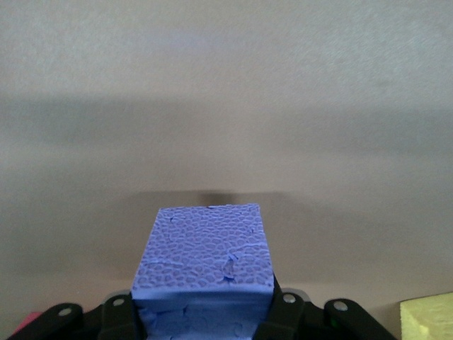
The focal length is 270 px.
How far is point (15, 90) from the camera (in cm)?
18.5
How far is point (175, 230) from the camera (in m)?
0.14
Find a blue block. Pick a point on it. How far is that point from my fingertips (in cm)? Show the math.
Where the fingertips would meet: pixel (210, 270), depth ≈ 16.4 cm
Blue block: pixel (203, 283), depth ≈ 10.9 cm
Ahead = object depth − fingertip depth = 10.9 − 16.4 = -5.5 cm
Right of the fingertips ≈ 0.1 cm
Down from the fingertips ≈ -1.5 cm
Total distance = √(ahead² + right² + down²) = √((-5.5)² + 0.1² + (-1.5)²) = 5.7 cm
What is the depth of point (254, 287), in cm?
10.9
